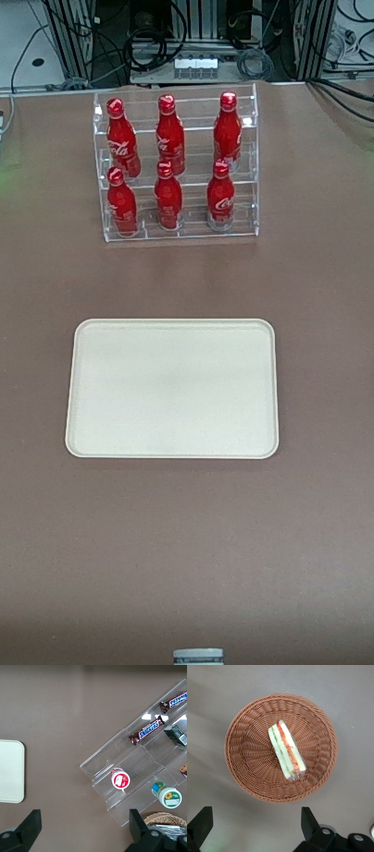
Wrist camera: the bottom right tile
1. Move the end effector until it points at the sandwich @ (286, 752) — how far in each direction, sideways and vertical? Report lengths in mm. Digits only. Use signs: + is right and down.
(+54, -40)
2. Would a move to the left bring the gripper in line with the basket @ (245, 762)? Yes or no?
Yes
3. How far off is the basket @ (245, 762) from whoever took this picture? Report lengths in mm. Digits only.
456
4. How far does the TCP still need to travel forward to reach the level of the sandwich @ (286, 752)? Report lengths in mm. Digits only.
195
